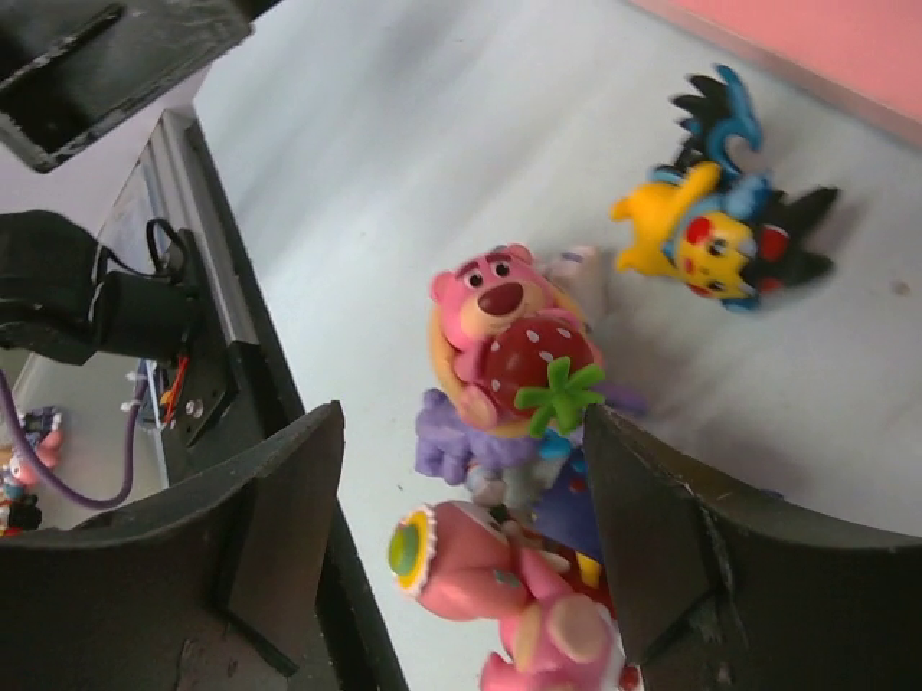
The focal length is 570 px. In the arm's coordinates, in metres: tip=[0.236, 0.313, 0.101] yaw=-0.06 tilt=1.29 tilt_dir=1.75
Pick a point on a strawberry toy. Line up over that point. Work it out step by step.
Strawberry toy: at (542, 370)
Going straight down, the gripper lands at: (517, 426)
Gap right in the image ~ 0.012 m
Gap up in the image ~ 0.015 m
Image right, in the arm's axes = (cos(yaw), sin(yaw)) = (cos(-0.06), sin(-0.06)) = (0.998, -0.060)
Image up, in the arm's axes = (-sin(yaw), cos(yaw)) = (0.060, 0.998)
Move = gap right * image right + gap up * image up = 0.012 * (0.998, -0.060) + 0.015 * (0.060, 0.998) = (0.013, 0.014) m
New position = tip + move = (0.236, 0.313) + (0.013, 0.014) = (0.249, 0.327) m
Length of the move = sqrt(0.013**2 + 0.014**2) = 0.019 m
Lined up before the move (within 0.02 m)? 0.019 < 0.02, so yes
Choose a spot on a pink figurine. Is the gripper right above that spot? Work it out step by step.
Pink figurine: at (455, 560)
Going straight down, the gripper lands at: (517, 426)
Gap right in the image ~ -0.035 m
Gap up in the image ~ -0.038 m
Image right, in the arm's axes = (cos(yaw), sin(yaw)) = (cos(-0.06), sin(-0.06)) = (0.998, -0.060)
Image up, in the arm's axes = (-sin(yaw), cos(yaw)) = (0.060, 0.998)
Move = gap right * image right + gap up * image up = -0.035 * (0.998, -0.060) + (-0.038) * (0.060, 0.998) = (-0.037, -0.036) m
New position = tip + move = (0.236, 0.313) + (-0.037, -0.036) = (0.199, 0.277) m
Length of the move = sqrt((-0.037)**2 + (-0.036)**2) = 0.052 m
Lined up (within 0.02 m)? 0.052 >= 0.02, so no
